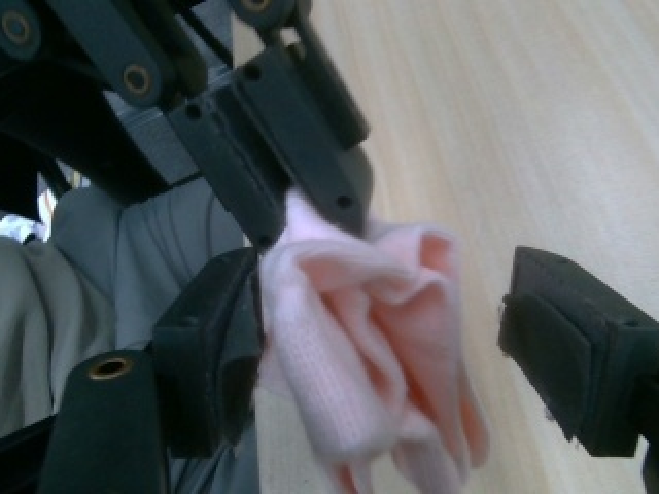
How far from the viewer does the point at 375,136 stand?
232 millimetres

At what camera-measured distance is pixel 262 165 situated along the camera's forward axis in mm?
92

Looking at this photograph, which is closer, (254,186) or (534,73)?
(254,186)

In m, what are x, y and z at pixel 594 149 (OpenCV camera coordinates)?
(0.113, -0.042, 0.186)

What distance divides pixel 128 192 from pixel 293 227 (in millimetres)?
435

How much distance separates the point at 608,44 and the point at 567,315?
0.19 metres

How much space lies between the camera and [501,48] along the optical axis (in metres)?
0.22

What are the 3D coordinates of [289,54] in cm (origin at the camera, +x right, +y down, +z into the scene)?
(-0.7, -3.6, 8.4)

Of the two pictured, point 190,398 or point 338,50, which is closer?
point 190,398

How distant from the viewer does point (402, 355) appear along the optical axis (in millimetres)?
95

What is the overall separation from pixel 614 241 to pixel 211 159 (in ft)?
0.52

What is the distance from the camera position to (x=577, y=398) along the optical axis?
0.208 feet

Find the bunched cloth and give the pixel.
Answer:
(353,309)

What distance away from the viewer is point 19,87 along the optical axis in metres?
0.34

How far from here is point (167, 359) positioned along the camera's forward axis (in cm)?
6.6

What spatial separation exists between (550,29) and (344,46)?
0.370ft

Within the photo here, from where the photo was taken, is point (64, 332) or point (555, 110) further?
point (64, 332)

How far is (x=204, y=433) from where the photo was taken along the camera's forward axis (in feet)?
0.22
